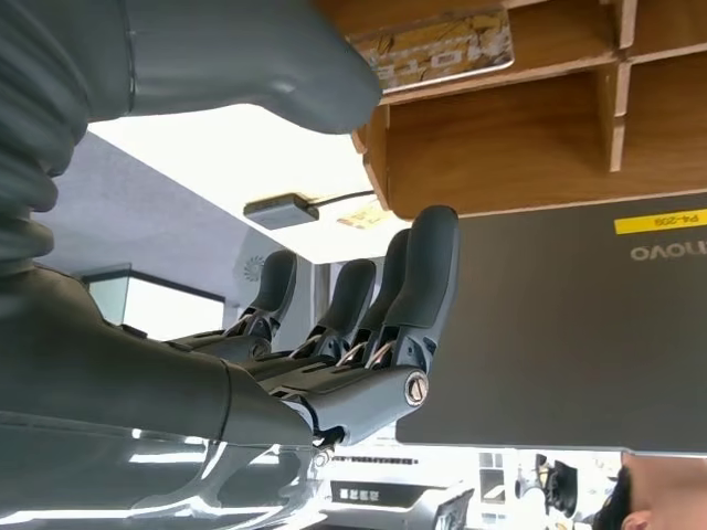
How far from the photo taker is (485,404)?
0.287 m

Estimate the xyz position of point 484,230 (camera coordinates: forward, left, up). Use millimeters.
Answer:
(356, -99, 26)

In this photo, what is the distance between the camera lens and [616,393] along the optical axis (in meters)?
0.260

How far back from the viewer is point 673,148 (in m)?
0.191

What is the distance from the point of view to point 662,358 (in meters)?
0.260

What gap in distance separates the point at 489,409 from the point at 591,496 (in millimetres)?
1897

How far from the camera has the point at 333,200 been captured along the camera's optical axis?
1.756ft

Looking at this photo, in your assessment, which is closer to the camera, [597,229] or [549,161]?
[549,161]

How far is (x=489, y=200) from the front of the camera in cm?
21.2

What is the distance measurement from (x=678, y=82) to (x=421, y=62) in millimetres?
135

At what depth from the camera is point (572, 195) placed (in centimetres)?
19.9

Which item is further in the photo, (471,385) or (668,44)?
(471,385)

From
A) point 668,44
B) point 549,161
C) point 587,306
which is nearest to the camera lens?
point 668,44

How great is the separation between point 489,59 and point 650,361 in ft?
0.706

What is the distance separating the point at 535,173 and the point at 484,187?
23mm

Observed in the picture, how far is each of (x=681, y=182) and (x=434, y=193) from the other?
0.102m

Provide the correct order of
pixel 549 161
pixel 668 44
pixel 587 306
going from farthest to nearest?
pixel 587 306 > pixel 549 161 > pixel 668 44

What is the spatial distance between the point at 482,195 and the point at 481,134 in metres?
0.033

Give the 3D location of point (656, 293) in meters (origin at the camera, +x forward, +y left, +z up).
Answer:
(0.280, -0.186, -0.017)

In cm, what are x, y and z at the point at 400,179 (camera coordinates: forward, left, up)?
(23.3, -2.3, 4.2)

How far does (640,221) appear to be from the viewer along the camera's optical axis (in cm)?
30.8

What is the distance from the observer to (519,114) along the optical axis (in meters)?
0.222

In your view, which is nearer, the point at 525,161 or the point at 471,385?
the point at 525,161
